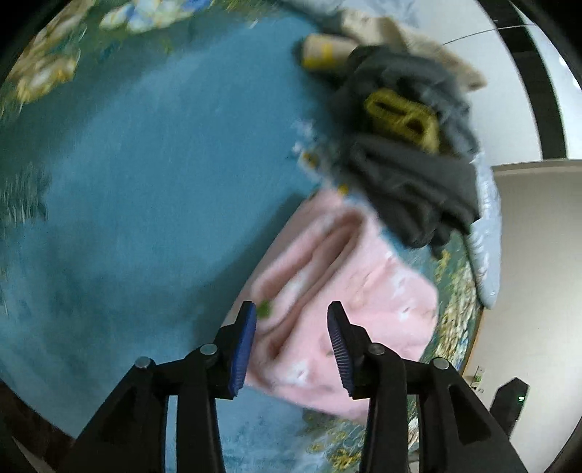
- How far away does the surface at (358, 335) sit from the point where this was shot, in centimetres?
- Around 8.6 cm
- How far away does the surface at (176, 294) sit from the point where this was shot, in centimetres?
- Around 19.6 cm
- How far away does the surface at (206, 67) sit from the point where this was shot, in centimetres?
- Around 20.7 cm
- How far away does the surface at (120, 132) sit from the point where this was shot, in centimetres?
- Around 16.3 cm
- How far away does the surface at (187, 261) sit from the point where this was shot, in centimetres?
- Around 20.4 cm
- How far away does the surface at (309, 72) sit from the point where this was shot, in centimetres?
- Around 28.6 cm
